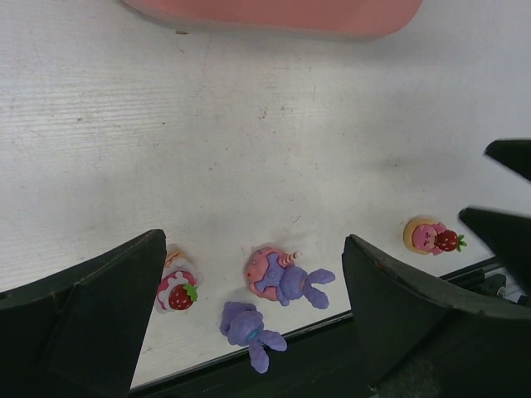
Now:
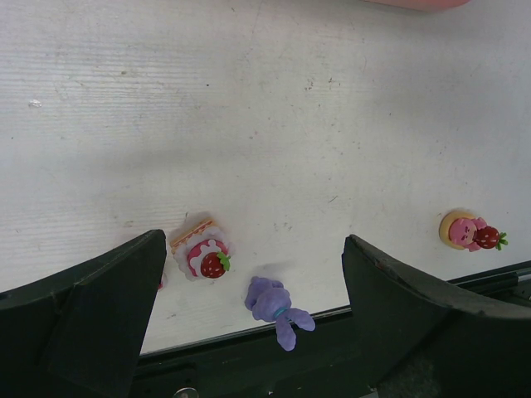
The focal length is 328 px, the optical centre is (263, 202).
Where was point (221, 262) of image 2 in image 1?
[187, 294]
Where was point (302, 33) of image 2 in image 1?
[251, 67]
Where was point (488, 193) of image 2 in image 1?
[445, 198]
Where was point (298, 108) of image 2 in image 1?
[254, 136]
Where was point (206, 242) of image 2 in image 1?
[173, 275]
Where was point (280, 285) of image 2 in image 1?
[253, 308]
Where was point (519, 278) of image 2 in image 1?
[485, 274]
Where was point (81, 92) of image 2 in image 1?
[38, 141]
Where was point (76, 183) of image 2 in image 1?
[39, 229]
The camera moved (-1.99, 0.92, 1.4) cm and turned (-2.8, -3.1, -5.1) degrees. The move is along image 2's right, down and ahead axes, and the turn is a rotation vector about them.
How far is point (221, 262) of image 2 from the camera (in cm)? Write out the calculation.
Same point in image 1: (187, 294)
Lens distortion: small
Without the rotation = (187, 294) rotated by (2.8, 3.1, 5.1) degrees = (199, 270)
Shift in x = 199 - 221 = -22 px
Pixels from centre = 199 - 263 = -64 px
Depth = (focal length · move right - pixels from centre · move ahead) / shift = (328 · (-1.99) - (-64) · 1.4) / (-22) = (-652.72 - (-89.6)) / (-22) = -563.12 / (-22) = 25.6 cm
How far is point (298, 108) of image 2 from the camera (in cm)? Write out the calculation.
Same point in image 1: (254, 136)
Lens distortion: small
Without the rotation = (254, 136) rotated by (2.8, 3.1, 5.1) degrees = (278, 119)
Shift in x = 278 - 298 = -20 px
Pixels from centre = 278 - 263 = 15 px
Depth = (focal length · move right - pixels from centre · move ahead) / shift = (328 · (-1.99) - 15 · 1.4) / (-20) = (-652.72 - 21) / (-20) = -673.72 / (-20) = 33.7 cm
